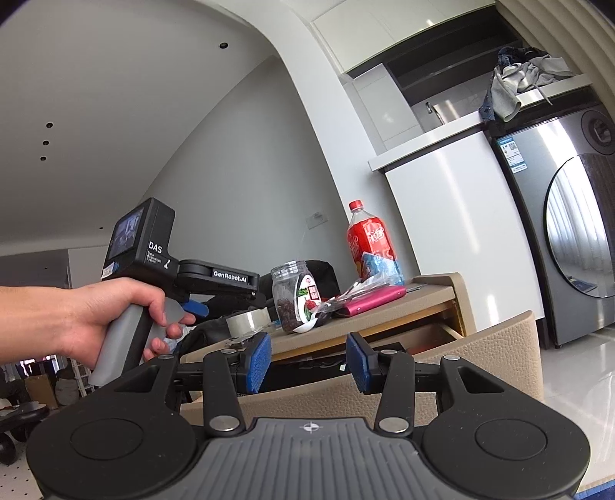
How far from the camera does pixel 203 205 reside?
2.75 m

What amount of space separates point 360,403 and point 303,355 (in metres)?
0.28

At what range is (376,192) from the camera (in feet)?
4.19

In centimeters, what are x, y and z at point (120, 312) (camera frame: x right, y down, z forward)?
(-16.8, 3.5, 21.6)

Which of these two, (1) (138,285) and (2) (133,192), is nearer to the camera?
(1) (138,285)

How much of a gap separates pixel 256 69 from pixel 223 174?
1069 millimetres

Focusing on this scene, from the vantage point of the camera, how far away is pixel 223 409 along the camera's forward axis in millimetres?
62

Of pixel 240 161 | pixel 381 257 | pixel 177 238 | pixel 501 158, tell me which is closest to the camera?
pixel 381 257

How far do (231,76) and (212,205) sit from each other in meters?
1.28

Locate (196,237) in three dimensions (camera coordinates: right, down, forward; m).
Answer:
(-1.196, -0.387, 2.890)

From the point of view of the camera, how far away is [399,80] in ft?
4.72

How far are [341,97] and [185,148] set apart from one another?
2264 millimetres

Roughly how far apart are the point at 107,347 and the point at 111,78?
2.46m

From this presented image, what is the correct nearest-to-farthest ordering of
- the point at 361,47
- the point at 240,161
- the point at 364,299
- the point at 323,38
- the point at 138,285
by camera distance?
the point at 138,285
the point at 364,299
the point at 361,47
the point at 323,38
the point at 240,161

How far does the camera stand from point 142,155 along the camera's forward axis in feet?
8.74

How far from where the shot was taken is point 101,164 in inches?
94.41

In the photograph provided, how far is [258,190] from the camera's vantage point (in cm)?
230.5

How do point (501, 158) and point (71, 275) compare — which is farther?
point (71, 275)

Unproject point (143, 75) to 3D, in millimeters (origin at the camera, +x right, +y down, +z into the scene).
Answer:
(-1331, -1599, 1615)

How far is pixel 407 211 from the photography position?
1.10 m

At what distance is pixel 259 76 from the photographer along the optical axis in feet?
6.92

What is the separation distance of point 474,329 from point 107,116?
9.653 ft

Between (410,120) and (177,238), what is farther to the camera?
(177,238)
